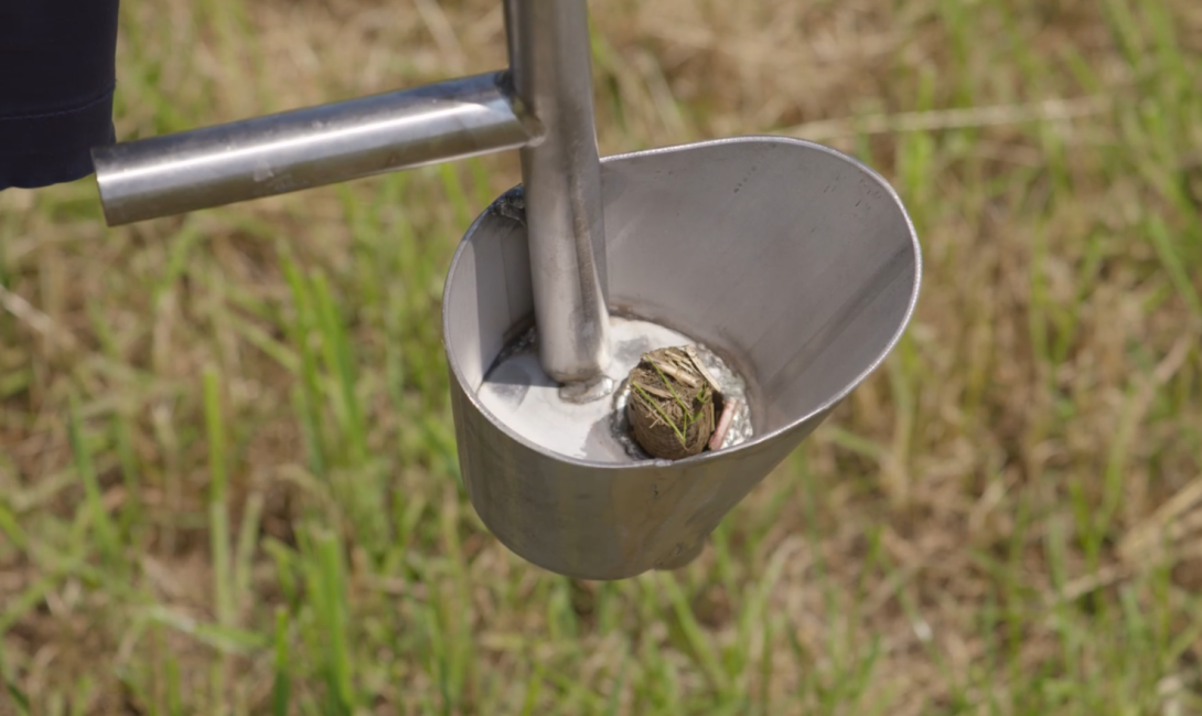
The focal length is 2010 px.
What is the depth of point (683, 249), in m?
0.70
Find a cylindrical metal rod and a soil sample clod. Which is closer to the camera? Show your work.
Cylindrical metal rod: at (309, 149), depth ~ 59.1 cm
Soil sample clod: at (672, 403), depth ~ 65.2 cm
Depths: 59.1 < 65.2
Closer to the camera: cylindrical metal rod
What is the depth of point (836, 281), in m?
0.68
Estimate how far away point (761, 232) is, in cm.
68.9
